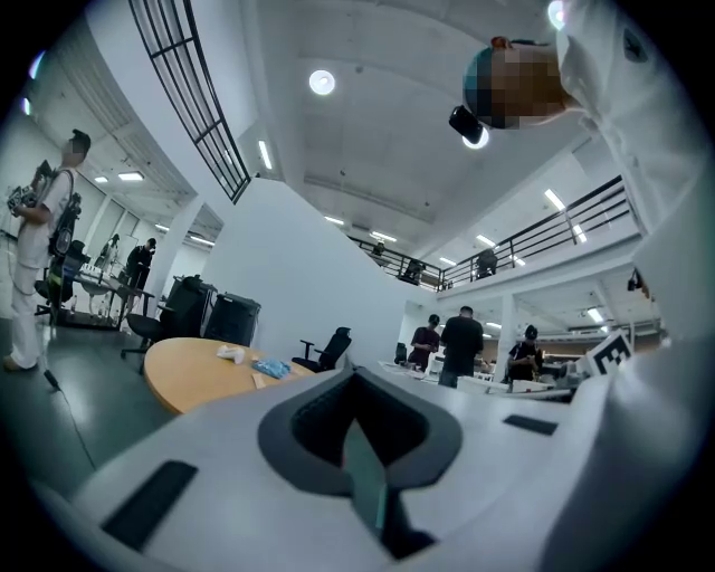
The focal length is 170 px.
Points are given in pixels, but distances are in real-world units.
* **est. distance the point at (475, 256) to the point at (391, 324):** 3.29 metres
* **the point at (512, 276) depth from viewpoint:** 2.54 metres
* **foreground pick, the point at (428, 188) vs the point at (475, 256):** The point at (475, 256)
* **depth reading for the point at (449, 145):** 3.56 metres
* **shallower of the point at (250, 237) and the point at (457, 289):** The point at (250, 237)
* **camera range to the point at (391, 324):** 3.00 metres
* **true distance the point at (457, 289) to the point at (512, 276):** 1.62 metres
